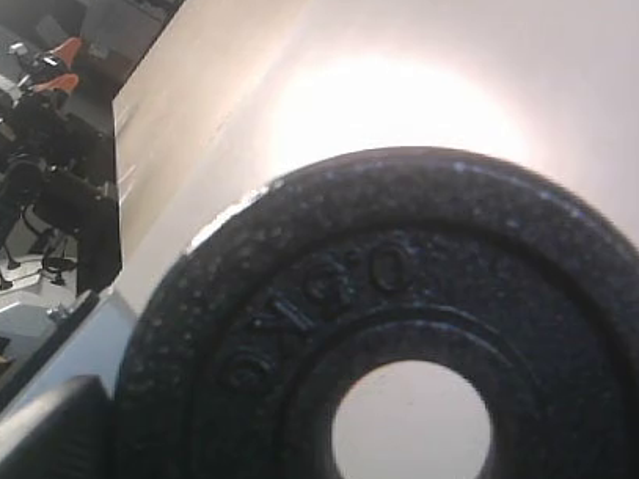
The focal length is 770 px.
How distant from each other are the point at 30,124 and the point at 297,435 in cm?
148.0

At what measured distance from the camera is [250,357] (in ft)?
0.34

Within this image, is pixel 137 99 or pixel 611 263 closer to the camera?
pixel 611 263

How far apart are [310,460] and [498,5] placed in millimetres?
499

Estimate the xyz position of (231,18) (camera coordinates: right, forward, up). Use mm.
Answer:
(-151, 1362, 384)

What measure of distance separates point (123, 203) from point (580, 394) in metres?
1.26

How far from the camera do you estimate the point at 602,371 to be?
0.10 m

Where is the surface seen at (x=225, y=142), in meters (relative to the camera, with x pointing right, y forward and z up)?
(-0.114, 0.957, 0.119)

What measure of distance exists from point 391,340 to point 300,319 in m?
0.01

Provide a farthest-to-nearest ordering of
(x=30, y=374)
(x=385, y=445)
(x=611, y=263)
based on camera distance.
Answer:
(x=385, y=445) > (x=30, y=374) > (x=611, y=263)

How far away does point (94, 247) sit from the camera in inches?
59.90

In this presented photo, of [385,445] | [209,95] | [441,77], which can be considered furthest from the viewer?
[209,95]

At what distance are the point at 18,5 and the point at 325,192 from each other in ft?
11.75

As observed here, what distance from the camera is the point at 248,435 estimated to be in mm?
104

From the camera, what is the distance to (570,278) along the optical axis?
0.328 feet

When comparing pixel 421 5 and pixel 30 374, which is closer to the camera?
pixel 30 374

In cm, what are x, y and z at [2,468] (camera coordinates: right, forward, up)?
(-3.8, 9.9, -2.8)

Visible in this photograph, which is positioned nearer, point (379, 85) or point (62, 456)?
point (62, 456)

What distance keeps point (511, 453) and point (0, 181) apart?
150.6cm

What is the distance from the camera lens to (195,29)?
163.3cm

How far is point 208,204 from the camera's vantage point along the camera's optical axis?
0.88 metres

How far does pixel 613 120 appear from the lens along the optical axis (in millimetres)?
373

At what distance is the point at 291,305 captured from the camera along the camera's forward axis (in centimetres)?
10.3
